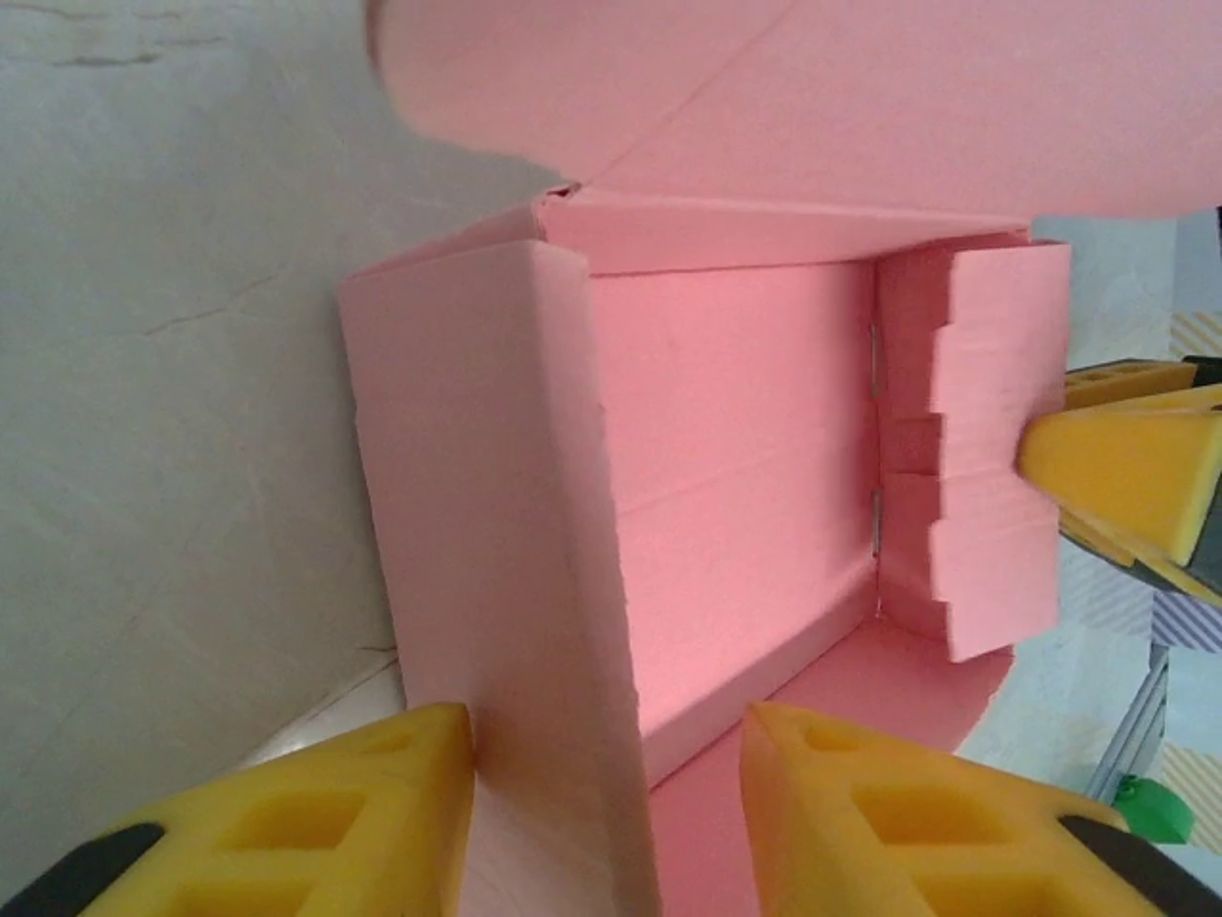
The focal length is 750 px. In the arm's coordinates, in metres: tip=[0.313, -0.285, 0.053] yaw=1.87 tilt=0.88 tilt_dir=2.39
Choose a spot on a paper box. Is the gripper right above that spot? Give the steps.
Paper box: at (745, 478)
Going straight down, the gripper lands at: (456, 683)
Gap right in the image: about 0.070 m
Gap up in the image: about 0.028 m
Image right, in the arm's axes = (cos(yaw), sin(yaw)) = (cos(1.87), sin(1.87)) = (-0.295, 0.956)
Image up, in the arm's axes = (-sin(yaw), cos(yaw)) = (-0.956, -0.295)
Move = gap right * image right + gap up * image up = 0.070 * (-0.295, 0.956) + 0.028 * (-0.956, -0.295) = (-0.047, 0.059) m
Goal = tip + move = (0.313, -0.285) + (-0.047, 0.059) = (0.266, -0.226) m
Length of the move = sqrt((-0.047)^2 + 0.059^2) = 0.075 m
Lined up (within 0.02 m)? 0.075 >= 0.02, so no
